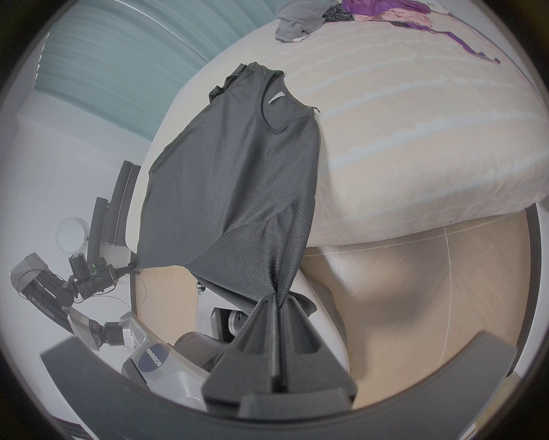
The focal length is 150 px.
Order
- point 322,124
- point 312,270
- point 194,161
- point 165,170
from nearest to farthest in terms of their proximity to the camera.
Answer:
point 322,124 → point 194,161 → point 165,170 → point 312,270

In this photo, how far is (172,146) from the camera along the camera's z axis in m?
0.39

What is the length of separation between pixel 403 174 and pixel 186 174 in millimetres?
388

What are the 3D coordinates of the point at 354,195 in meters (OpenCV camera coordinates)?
(0.087, -0.026, 0.146)

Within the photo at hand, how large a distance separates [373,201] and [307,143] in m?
0.10

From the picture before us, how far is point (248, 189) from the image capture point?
0.19 meters

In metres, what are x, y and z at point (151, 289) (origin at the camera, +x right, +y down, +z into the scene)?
(-1.379, 0.781, 1.270)

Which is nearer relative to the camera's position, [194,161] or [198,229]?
[198,229]

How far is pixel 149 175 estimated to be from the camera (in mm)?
470

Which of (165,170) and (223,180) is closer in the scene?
(223,180)

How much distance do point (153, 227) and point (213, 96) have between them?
1.359ft

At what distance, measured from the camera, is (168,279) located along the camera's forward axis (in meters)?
1.08

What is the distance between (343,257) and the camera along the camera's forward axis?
504mm

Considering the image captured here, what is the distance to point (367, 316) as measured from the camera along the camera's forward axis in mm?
408

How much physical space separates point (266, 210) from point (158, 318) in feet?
6.02

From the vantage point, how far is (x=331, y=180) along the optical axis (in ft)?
0.50

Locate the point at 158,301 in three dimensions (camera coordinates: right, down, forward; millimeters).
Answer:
(-1168, 821, 1141)

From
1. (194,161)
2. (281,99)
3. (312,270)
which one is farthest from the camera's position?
(312,270)

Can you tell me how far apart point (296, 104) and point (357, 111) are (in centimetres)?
9.2

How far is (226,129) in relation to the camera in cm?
26.1

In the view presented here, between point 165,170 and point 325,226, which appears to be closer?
point 325,226

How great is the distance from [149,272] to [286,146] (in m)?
2.01

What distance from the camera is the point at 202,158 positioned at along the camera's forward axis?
0.28 m
